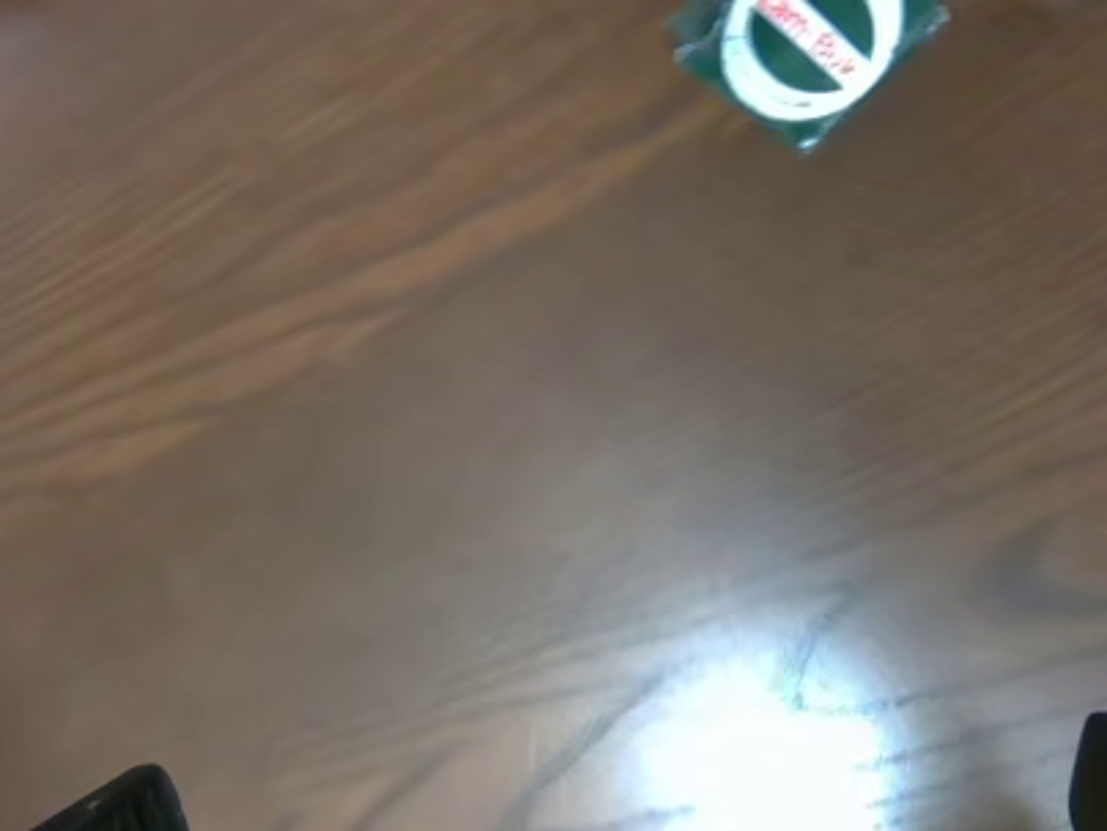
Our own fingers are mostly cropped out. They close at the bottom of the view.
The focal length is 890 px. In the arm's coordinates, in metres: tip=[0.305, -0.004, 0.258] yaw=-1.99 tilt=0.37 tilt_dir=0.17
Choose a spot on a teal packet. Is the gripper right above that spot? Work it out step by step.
Teal packet: at (801, 56)
Where the gripper would land: (744, 495)
Error right in the image: about 0.018 m
Error up in the image: about 0.150 m
Image right, in the arm's axes = (cos(yaw), sin(yaw)) = (cos(-1.99), sin(-1.99)) = (-0.407, -0.913)
Image up, in the arm's axes = (-sin(yaw), cos(yaw)) = (0.913, -0.407)
Move = error right * image right + error up * image up = 0.018 * (-0.407, -0.913) + 0.150 * (0.913, -0.407) = (0.130, -0.077) m
Goal = tip + move = (0.305, -0.004) + (0.130, -0.077) = (0.435, -0.081) m
Distance to move = sqrt(0.130^2 + (-0.077)^2) = 0.151 m
Lined up (within 0.02 m)? 0.151 >= 0.02, so no
